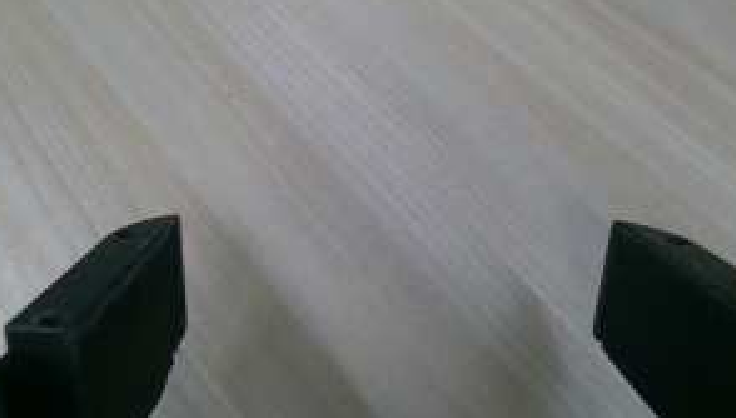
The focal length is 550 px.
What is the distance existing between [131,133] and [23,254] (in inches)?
1.47

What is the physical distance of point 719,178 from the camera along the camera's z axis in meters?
0.135

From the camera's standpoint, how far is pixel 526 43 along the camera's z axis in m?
0.143

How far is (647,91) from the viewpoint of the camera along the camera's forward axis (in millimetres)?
141

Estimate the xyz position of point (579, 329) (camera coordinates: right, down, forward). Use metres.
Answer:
(0.046, 0.026, 0.122)

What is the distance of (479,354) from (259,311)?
1.93 inches

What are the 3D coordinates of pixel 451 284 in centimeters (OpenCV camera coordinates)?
(1.9, 1.7, 12.4)

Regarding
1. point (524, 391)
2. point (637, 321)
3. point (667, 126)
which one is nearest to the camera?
point (637, 321)

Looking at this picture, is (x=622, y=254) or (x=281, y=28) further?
(x=281, y=28)

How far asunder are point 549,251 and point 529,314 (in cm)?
1.5

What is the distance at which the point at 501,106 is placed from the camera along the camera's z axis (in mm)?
138

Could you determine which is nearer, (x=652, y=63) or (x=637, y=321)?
(x=637, y=321)

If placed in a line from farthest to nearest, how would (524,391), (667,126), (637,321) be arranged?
1. (667,126)
2. (524,391)
3. (637,321)

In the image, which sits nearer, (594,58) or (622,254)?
(622,254)

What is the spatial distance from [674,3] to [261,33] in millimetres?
111

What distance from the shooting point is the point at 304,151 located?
0.432 ft

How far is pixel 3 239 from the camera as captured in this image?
0.399 ft

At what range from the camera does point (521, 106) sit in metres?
0.138

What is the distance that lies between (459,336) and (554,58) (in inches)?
2.97

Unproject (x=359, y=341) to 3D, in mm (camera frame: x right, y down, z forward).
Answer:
(-2, 29, 119)

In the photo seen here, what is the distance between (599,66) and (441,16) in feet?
0.139

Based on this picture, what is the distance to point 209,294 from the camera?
0.121m

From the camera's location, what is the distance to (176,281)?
0.278ft
